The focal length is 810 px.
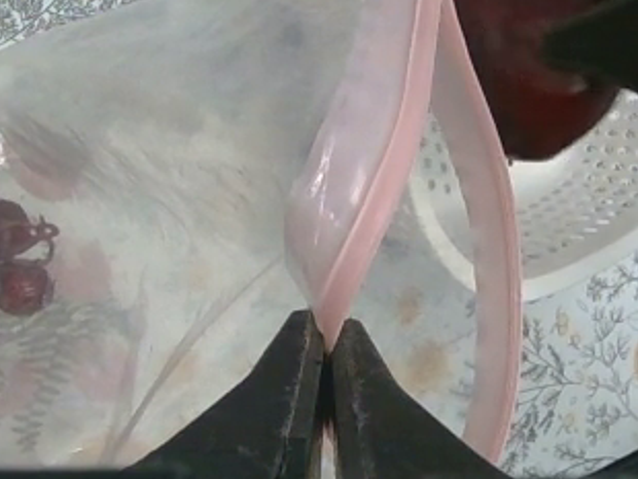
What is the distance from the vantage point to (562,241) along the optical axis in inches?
16.75

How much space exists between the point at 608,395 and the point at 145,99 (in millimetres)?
388

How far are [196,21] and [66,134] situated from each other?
7.7 cm

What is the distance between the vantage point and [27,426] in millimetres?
337

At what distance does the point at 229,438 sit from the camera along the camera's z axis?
87 millimetres

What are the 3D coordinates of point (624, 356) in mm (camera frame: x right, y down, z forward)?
(217, 83, 568)

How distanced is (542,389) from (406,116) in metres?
0.408

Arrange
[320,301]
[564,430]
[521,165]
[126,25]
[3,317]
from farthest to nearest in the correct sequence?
[564,430] > [521,165] > [126,25] > [3,317] > [320,301]

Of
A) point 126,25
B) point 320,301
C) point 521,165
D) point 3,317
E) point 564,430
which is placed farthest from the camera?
point 564,430

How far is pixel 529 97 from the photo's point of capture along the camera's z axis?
0.938 ft

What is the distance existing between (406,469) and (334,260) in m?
0.066

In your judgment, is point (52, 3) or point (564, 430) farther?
point (564, 430)

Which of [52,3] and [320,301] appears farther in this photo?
[52,3]

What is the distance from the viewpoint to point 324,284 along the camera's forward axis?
0.452 feet

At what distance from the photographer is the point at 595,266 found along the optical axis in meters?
0.407

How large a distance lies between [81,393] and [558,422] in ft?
1.061

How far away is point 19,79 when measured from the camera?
0.329 m

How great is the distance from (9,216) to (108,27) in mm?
92

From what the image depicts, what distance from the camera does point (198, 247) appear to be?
355 millimetres

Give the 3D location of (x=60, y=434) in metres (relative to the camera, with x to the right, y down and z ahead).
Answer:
(-0.110, 0.083, 0.346)

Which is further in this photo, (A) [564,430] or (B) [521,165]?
(A) [564,430]

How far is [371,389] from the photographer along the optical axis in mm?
103

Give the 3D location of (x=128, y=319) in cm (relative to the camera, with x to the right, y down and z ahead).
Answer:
(-8.3, 3.5, 35.5)
